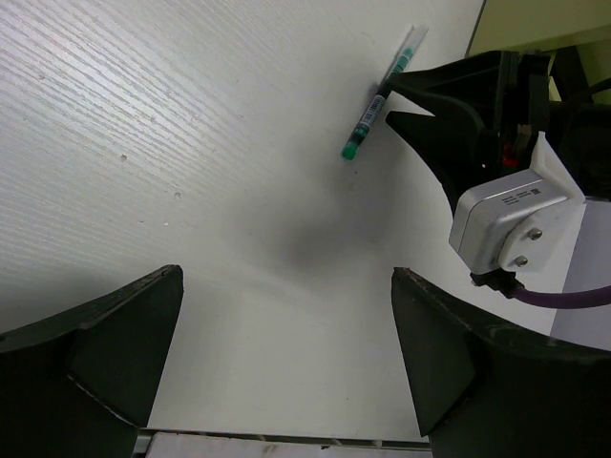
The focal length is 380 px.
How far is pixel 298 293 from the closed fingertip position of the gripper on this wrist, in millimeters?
135

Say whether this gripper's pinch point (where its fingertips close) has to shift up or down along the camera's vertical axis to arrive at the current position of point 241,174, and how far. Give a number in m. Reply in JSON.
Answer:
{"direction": "up", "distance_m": 0.053}

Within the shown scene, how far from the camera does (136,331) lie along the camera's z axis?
0.359ft

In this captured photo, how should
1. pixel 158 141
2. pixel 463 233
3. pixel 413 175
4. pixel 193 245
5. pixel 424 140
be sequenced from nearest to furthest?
pixel 463 233 < pixel 158 141 < pixel 193 245 < pixel 424 140 < pixel 413 175

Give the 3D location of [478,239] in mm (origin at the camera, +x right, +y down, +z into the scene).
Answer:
(82, 3, 170)

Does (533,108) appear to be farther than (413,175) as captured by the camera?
No

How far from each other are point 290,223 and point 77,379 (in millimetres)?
194

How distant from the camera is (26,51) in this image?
0.526 ft

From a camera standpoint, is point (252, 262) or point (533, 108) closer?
point (533, 108)

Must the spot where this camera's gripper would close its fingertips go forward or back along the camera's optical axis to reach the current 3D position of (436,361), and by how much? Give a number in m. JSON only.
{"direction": "back", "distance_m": 0.050}

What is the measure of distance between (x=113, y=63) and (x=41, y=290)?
0.115 meters

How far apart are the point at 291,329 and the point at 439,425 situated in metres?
0.191

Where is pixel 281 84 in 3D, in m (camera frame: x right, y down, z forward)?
(-0.011, -0.097, 0.244)

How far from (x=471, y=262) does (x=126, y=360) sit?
15.5 centimetres

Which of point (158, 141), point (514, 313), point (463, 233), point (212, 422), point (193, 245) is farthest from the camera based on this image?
point (514, 313)

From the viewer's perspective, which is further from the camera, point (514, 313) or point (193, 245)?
point (514, 313)

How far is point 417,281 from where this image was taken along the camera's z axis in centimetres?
12.3

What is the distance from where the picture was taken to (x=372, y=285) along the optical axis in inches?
13.27

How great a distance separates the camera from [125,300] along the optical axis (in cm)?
10.4

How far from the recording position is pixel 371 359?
0.353m

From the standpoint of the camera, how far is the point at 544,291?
2.187ft

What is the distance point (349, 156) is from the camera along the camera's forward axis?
0.288 metres

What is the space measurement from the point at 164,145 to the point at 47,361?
6.01 inches

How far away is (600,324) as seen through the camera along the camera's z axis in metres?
0.695

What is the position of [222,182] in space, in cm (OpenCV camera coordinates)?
(-4.6, -3.0, 22.9)

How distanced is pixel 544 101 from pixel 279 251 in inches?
7.21

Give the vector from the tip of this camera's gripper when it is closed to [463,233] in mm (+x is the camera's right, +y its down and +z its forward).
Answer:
(85, -16, 30)
